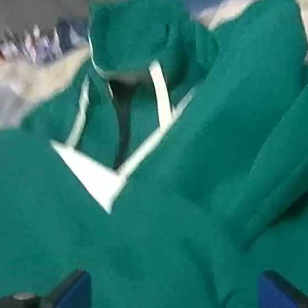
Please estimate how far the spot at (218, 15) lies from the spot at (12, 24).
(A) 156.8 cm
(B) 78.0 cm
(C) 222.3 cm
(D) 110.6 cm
(D) 110.6 cm
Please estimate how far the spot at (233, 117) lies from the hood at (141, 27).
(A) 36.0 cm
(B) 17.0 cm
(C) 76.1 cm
(A) 36.0 cm
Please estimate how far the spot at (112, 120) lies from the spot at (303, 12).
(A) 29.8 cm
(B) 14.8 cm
(A) 29.8 cm
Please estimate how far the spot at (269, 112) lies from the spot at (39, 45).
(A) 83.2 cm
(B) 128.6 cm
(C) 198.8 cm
(B) 128.6 cm
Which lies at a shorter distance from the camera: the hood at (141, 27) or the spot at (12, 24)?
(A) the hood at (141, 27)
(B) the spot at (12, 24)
(A) the hood at (141, 27)
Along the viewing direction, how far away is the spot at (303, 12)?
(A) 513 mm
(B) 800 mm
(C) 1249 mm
(A) 513 mm
